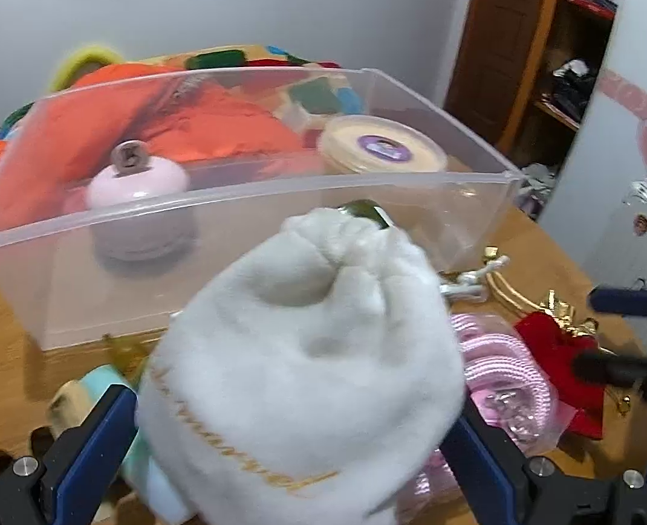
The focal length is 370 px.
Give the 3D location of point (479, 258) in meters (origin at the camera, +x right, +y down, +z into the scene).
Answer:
(0.111, -0.004, 0.249)

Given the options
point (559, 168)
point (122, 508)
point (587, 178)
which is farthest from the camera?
point (559, 168)

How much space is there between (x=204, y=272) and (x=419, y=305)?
0.310ft

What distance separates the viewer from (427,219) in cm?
17.7

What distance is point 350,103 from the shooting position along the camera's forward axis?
283mm

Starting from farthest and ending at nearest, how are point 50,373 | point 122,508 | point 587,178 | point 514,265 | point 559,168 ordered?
point 559,168 → point 587,178 → point 514,265 → point 50,373 → point 122,508

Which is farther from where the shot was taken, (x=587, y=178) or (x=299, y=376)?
(x=587, y=178)

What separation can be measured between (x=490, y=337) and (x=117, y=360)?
166 millimetres

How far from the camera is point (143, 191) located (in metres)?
0.166

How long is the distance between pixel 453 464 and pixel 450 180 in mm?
119

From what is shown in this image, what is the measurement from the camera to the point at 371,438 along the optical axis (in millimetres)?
69

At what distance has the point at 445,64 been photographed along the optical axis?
7.278ft

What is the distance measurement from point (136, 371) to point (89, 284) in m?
0.040

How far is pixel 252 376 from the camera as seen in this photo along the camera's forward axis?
81mm

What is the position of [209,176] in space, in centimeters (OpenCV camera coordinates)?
(-8.2, -6.3, 25.7)

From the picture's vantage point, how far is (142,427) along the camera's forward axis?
9.4 cm

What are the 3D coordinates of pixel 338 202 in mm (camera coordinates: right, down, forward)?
(6, -23, 143)

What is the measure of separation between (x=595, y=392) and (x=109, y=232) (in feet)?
0.776

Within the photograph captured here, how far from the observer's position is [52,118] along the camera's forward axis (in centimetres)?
18.7

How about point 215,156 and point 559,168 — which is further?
point 559,168

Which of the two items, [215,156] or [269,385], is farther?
[215,156]

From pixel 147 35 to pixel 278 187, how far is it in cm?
169.5

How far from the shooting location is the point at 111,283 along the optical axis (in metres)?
0.127
